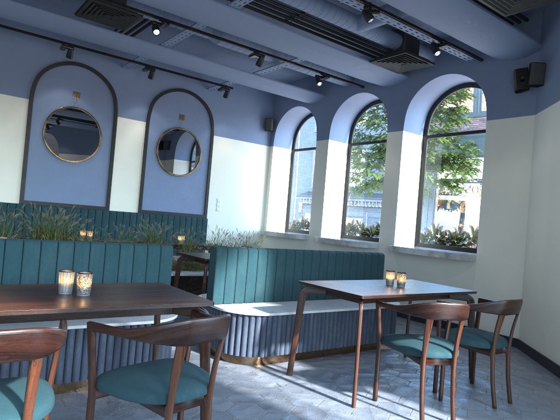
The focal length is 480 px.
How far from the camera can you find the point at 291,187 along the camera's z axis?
9878 mm

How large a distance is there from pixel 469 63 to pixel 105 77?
5442 millimetres

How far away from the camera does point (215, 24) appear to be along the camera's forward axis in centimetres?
550

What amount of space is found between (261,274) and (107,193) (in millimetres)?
4297

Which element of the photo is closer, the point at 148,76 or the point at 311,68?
the point at 311,68

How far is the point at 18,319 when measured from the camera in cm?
219

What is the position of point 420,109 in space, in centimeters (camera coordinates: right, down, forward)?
(209, -149, 722)

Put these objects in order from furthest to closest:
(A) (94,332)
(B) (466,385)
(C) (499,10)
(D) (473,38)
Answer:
(D) (473,38)
(C) (499,10)
(B) (466,385)
(A) (94,332)

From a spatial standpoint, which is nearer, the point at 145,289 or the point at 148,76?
the point at 145,289

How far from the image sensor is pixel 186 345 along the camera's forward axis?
79.0 inches

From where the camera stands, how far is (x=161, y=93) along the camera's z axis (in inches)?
326

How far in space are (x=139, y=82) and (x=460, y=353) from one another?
633 centimetres

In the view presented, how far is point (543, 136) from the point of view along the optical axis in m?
5.30

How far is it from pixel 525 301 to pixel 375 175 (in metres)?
3.34

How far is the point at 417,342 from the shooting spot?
3.29 meters

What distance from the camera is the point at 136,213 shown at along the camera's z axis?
808cm

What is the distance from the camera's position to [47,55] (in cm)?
722

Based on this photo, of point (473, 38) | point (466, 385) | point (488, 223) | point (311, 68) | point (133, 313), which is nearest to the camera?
point (133, 313)

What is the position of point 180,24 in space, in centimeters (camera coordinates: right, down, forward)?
(-120, -223, 583)

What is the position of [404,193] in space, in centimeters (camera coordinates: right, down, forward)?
(184, -24, 717)

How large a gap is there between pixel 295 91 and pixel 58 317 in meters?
6.56

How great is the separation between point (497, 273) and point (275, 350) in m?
3.16

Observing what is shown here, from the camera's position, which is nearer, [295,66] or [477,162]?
[477,162]
